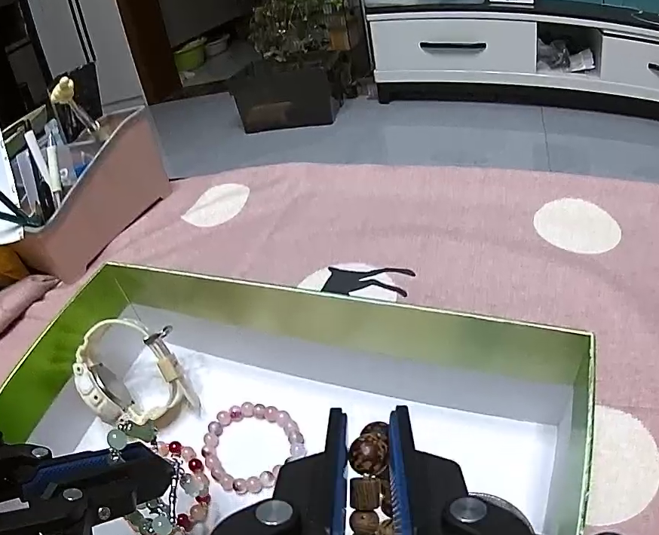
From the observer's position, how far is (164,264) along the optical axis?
0.384 m

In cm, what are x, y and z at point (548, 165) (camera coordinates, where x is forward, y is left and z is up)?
(123.6, -63.5, 31.1)

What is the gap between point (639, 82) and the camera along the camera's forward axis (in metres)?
1.289

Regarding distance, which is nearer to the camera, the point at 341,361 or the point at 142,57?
the point at 341,361

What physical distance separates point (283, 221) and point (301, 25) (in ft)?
5.202

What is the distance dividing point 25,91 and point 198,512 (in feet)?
13.859

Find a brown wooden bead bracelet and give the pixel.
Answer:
(367,496)

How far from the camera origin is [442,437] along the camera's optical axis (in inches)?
8.53

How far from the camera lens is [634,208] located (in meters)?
0.328

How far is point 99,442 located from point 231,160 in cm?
146.7

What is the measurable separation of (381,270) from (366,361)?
0.111 meters

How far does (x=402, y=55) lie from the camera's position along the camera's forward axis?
5.126 ft

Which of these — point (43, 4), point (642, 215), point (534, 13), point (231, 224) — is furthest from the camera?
point (43, 4)

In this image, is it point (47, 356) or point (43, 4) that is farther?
point (43, 4)

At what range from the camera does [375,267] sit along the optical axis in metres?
0.330

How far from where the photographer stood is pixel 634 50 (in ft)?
4.013

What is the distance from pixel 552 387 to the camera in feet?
0.615

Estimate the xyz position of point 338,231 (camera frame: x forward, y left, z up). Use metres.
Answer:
(0.372, -0.007, 0.029)
